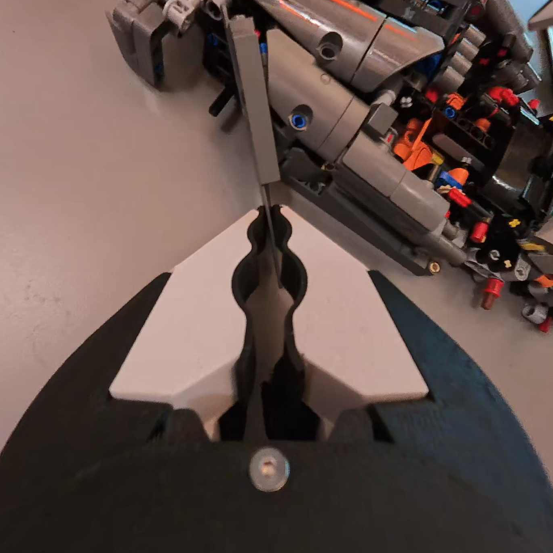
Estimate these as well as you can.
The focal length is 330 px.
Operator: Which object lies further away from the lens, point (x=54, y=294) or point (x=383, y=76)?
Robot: point (x=54, y=294)
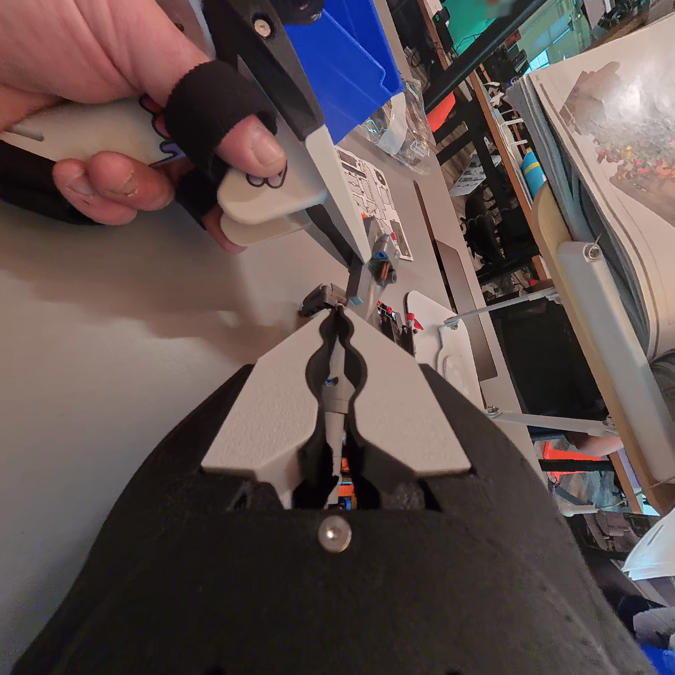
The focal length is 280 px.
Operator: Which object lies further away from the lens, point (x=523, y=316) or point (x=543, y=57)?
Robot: point (x=543, y=57)
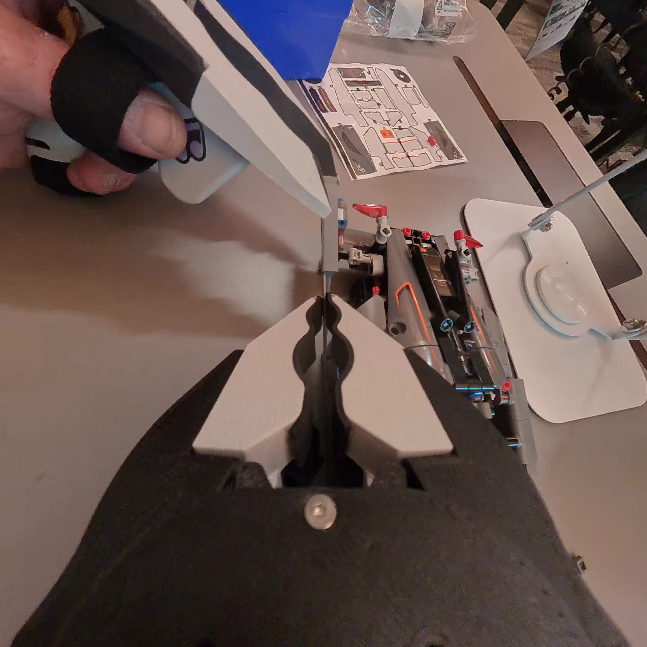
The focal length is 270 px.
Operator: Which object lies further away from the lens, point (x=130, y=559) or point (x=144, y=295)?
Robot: point (x=144, y=295)
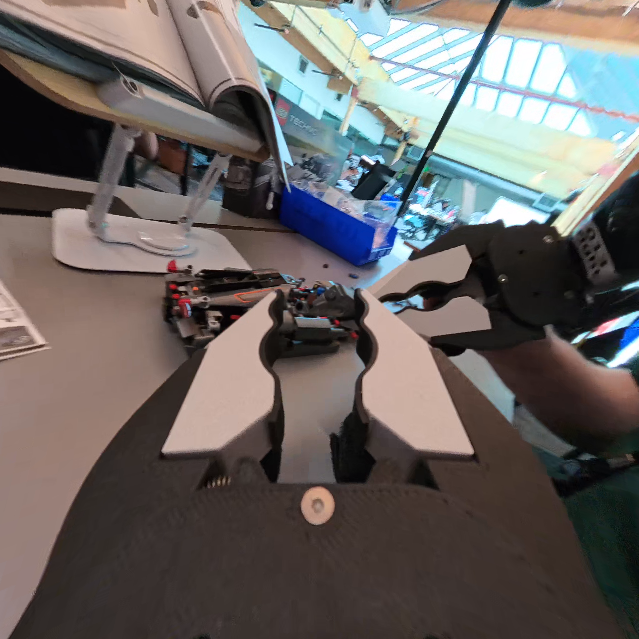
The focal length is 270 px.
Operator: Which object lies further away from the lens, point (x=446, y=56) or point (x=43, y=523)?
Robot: point (x=446, y=56)
